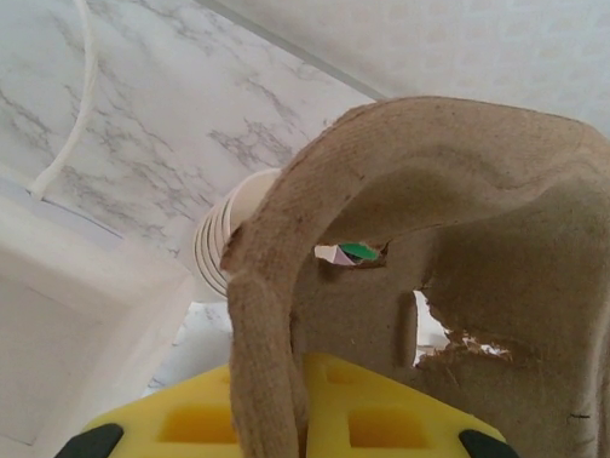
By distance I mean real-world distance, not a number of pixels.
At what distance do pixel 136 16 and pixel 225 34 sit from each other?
11.1cm

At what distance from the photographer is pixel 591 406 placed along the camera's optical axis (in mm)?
105

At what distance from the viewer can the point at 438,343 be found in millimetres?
126

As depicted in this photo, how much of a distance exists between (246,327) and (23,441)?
0.424 m

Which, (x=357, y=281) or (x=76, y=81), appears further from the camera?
(x=76, y=81)

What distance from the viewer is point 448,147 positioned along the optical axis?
0.066 meters

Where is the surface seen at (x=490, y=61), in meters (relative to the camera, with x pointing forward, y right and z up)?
(0.642, 0.249, 0.225)

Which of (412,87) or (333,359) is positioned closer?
(333,359)

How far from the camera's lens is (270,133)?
586mm

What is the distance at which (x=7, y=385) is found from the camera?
0.376 m

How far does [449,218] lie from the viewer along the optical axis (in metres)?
0.087

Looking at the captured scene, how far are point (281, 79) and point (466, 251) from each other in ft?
1.784

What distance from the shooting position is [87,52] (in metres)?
0.486

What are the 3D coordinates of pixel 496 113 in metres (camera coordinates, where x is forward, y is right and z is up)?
(0.071, 0.028, 0.017)

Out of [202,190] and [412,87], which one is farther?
[412,87]

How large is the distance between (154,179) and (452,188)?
1.494ft

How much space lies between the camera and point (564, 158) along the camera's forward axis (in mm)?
82

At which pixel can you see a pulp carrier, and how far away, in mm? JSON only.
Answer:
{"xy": [482, 258], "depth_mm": 116}
